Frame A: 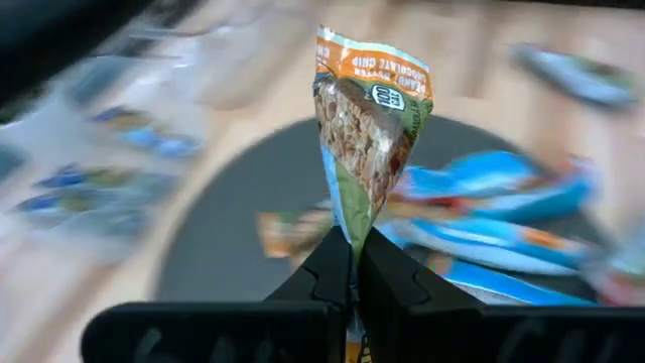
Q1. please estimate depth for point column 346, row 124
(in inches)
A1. 3.8 in

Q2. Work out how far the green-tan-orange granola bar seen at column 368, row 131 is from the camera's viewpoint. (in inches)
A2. 3.8 in

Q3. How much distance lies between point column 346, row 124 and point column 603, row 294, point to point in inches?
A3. 9.4 in

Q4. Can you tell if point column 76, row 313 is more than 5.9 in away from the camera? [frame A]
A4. yes

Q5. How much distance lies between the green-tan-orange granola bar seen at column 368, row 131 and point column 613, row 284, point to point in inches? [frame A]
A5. 9.2 in

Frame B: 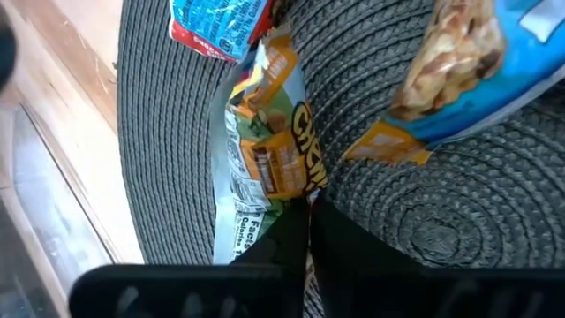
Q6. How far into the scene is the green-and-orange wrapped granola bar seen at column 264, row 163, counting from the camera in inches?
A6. 3.4 in

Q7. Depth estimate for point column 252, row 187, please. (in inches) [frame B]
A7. 3.6 in

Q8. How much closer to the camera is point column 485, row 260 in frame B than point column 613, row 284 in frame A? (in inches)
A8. 5.4 in

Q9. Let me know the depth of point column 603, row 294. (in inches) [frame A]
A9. 8.6 in

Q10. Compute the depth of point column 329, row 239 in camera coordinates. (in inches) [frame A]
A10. 3.6 in

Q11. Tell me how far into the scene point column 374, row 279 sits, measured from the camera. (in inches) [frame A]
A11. 3.1 in

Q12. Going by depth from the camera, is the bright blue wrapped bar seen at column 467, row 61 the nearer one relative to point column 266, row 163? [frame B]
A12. yes

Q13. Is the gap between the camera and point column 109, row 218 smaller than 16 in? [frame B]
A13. yes

